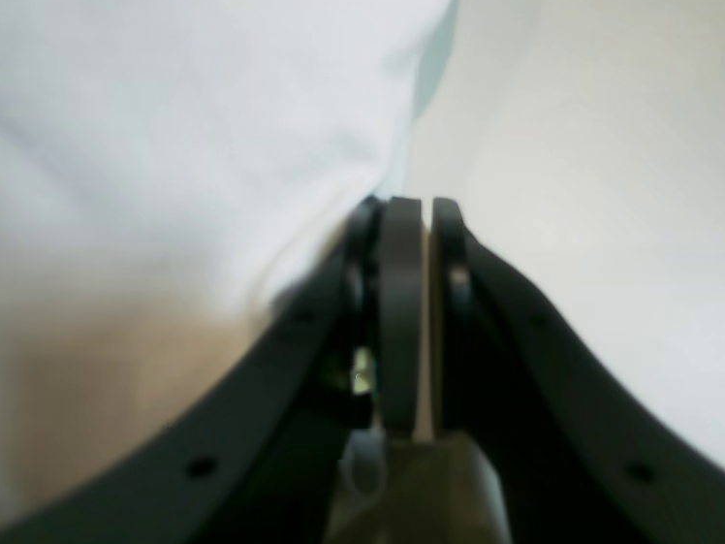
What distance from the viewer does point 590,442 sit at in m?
0.057

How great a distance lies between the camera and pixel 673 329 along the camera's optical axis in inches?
3.95

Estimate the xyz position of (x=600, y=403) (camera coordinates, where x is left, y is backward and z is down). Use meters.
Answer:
(-0.029, -0.063, 0.016)

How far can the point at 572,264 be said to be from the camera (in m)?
0.106

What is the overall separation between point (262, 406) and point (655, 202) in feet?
0.286

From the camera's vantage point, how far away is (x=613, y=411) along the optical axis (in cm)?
6.1

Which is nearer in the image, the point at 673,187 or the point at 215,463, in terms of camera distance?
the point at 215,463

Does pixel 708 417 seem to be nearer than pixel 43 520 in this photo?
No

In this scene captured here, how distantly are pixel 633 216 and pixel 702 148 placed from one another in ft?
0.066

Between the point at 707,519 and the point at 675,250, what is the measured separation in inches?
2.74

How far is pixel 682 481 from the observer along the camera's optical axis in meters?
0.051

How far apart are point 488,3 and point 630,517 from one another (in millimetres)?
109

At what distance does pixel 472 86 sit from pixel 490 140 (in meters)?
0.013

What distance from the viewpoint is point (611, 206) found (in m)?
0.106

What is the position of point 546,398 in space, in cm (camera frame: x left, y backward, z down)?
(-2.3, -6.4, 1.6)

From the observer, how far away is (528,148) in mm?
111

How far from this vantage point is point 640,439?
0.057 meters

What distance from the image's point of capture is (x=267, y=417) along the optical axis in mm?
67

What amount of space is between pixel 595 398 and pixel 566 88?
0.075 meters

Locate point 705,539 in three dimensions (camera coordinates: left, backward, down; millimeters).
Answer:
(-31, -44, 24)
